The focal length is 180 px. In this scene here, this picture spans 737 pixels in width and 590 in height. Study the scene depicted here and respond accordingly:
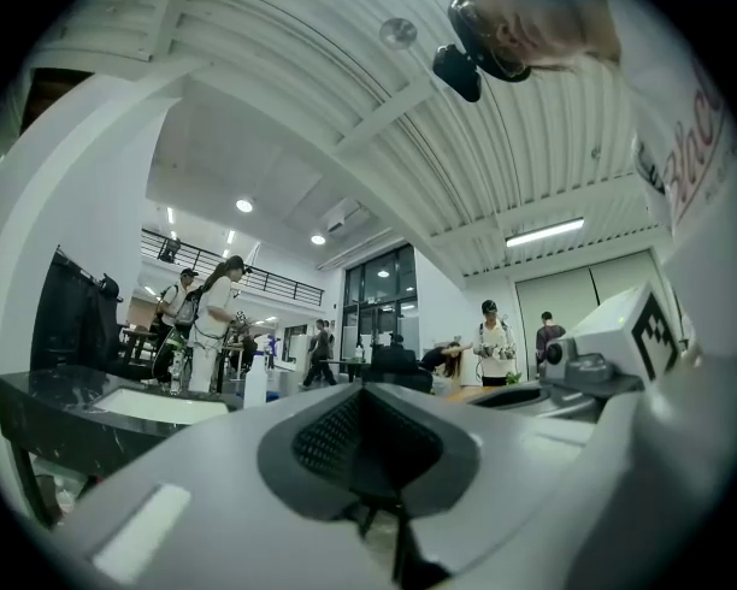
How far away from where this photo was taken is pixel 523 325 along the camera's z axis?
3037 mm

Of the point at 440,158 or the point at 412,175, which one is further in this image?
the point at 412,175

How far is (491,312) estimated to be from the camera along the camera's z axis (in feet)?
5.519

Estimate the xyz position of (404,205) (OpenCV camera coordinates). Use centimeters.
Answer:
(43.1, -108.8, 205.4)

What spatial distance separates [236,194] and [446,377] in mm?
7400

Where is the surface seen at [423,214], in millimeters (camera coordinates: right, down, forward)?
(724, -1060, 2241)

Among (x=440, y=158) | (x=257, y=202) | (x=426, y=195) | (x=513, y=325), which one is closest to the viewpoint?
(x=440, y=158)

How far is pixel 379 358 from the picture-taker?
126.9cm

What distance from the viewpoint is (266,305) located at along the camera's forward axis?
17.887 ft

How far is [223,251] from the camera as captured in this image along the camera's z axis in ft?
20.459

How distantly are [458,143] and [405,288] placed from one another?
4381 mm

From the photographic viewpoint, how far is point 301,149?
1.206 metres

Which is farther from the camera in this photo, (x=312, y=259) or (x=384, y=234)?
(x=312, y=259)

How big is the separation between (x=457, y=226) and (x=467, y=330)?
242.1cm

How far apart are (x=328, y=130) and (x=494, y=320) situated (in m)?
2.471

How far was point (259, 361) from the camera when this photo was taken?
562 mm

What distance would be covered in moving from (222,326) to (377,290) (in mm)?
5194

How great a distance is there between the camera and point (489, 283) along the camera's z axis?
3.628 metres

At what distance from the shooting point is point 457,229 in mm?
2409

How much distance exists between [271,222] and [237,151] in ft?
9.448

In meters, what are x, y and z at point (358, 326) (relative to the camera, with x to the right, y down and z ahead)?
(-0.356, 1.115, 6.251)

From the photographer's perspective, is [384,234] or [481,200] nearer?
[481,200]

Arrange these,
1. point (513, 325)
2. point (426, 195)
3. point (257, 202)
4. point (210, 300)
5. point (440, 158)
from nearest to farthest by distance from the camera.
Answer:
1. point (210, 300)
2. point (440, 158)
3. point (426, 195)
4. point (513, 325)
5. point (257, 202)
